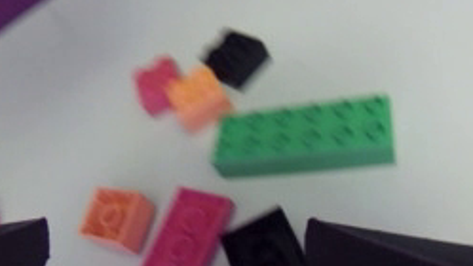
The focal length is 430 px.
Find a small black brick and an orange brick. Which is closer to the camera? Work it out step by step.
Small black brick: at (238, 56), depth ≈ 26.9 cm
Orange brick: at (118, 217), depth ≈ 23.4 cm
Compare the depths: 23.4 < 26.9
Closer: orange brick
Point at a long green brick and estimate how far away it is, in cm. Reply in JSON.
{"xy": [304, 135], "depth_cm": 20.8}
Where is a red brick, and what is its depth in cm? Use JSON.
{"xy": [183, 249], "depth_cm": 21.0}
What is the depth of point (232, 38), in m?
0.279
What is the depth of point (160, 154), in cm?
27.6
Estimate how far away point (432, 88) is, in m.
0.210
